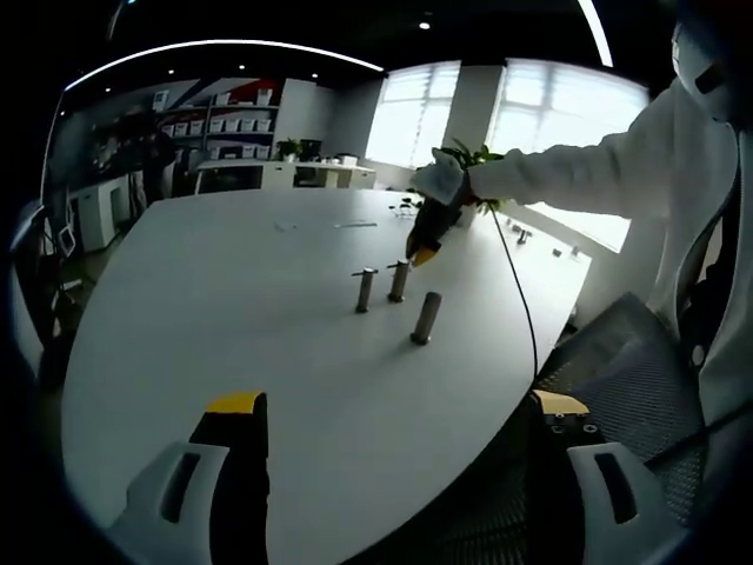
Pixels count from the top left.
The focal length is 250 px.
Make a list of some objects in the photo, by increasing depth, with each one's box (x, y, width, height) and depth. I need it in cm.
- metal cylinder: [411, 292, 30, 53], 29.9 cm
- metal cylinder: [353, 267, 25, 46], 31.0 cm
- metal cylinder: [387, 259, 22, 44], 37.4 cm
- green potted plant: [440, 138, 65, 89], 86.4 cm
- white cabinet: [261, 162, 34, 28], 250.3 cm
- green potted plant: [276, 138, 26, 24], 278.9 cm
- white storage bin: [209, 119, 16, 14], 311.7 cm
- white cabinet: [348, 170, 27, 18], 317.8 cm
- white storage bin: [225, 118, 15, 15], 332.0 cm
- white storage bin: [256, 88, 17, 18], 337.2 cm
- white storage bin: [240, 119, 16, 13], 353.3 cm
- white storage bin: [242, 145, 14, 14], 386.4 cm
- white storage bin: [255, 146, 14, 14], 404.3 cm

